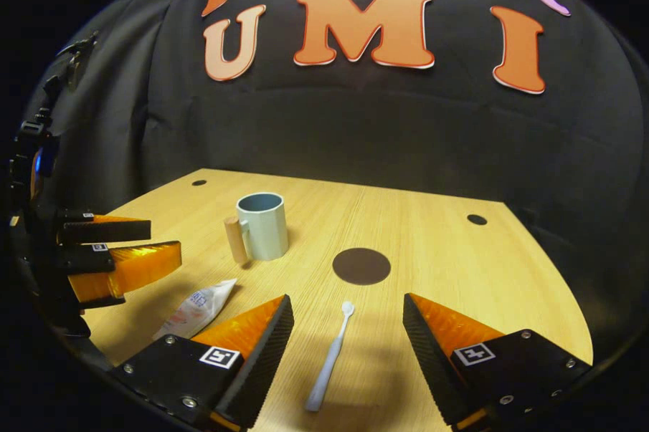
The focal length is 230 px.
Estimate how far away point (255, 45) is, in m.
0.51
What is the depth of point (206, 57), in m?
0.56
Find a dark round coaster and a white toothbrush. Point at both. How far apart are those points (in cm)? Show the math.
Dark round coaster: pixel (361, 266), depth ≈ 34.0 cm
White toothbrush: pixel (329, 358), depth ≈ 18.2 cm
Offset across the image ≈ 8.1 cm
Depth offset = 34.0 - 18.2 = 15.8 cm
Distance = sqrt(offset across the image^2 + depth offset^2) = sqrt(8.1^2 + 15.8^2) = 17.8 cm
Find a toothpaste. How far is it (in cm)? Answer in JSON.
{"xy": [196, 308], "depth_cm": 20.2}
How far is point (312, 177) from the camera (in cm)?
71.3
